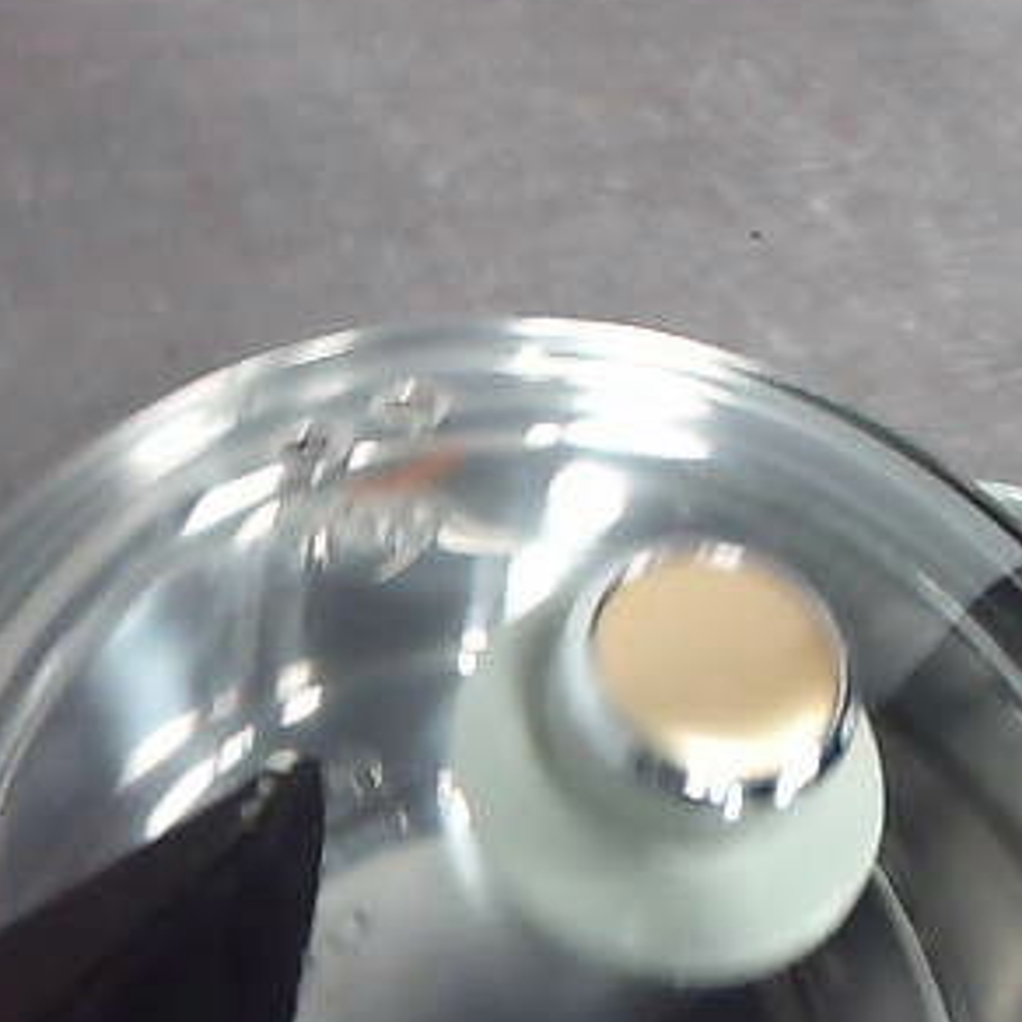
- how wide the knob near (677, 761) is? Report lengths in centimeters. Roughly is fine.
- 6 cm.
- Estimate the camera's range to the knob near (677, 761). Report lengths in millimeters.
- 224 mm.
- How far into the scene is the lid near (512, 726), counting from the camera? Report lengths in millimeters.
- 248 mm.
